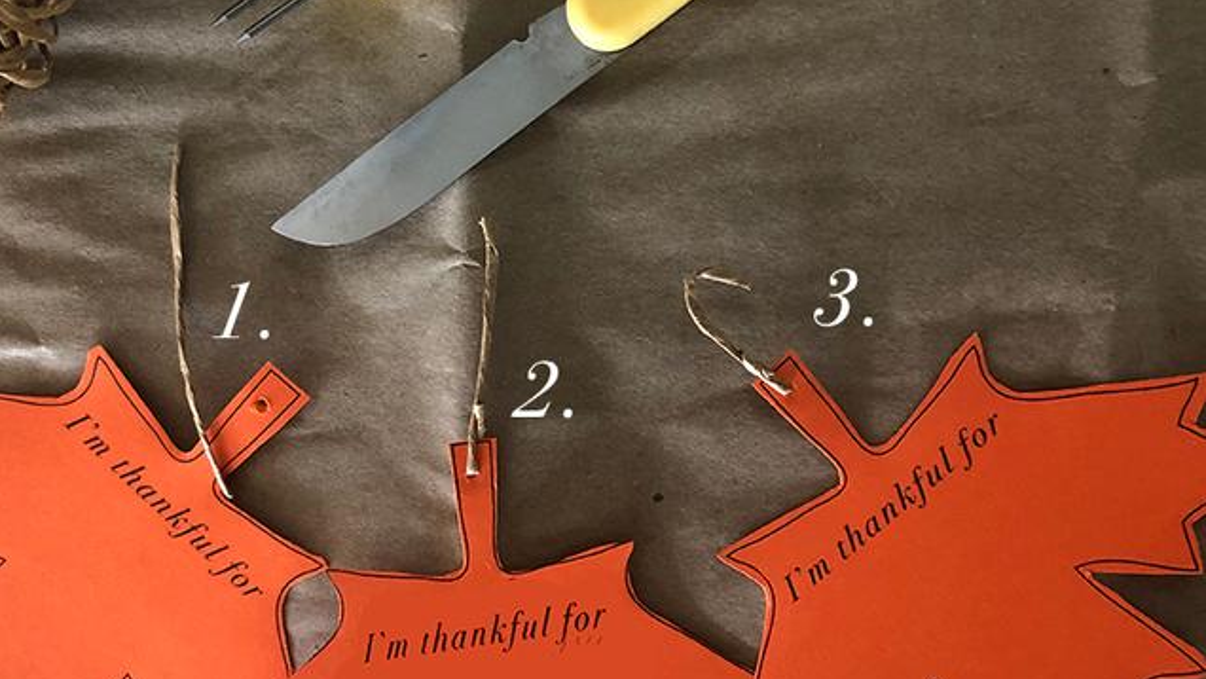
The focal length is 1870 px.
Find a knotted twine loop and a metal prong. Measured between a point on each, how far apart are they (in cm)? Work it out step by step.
Knotted twine loop: pixel (181, 315), depth ≈ 38.2 cm
Metal prong: pixel (292, 4), depth ≈ 38.0 cm
Difference in the image plane ≈ 6.7 cm
Depth difference = 38.2 - 38.0 = 0.2 cm
Total distance = √(difference in the image plane² + depth difference²) = √(6.7² + 0.2²) = 6.7 cm
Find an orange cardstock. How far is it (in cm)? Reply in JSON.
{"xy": [88, 575], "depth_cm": 37.8}
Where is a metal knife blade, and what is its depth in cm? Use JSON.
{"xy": [448, 135], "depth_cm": 37.5}
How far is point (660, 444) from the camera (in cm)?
37.6
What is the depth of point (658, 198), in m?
0.379
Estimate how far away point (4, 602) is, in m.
0.379
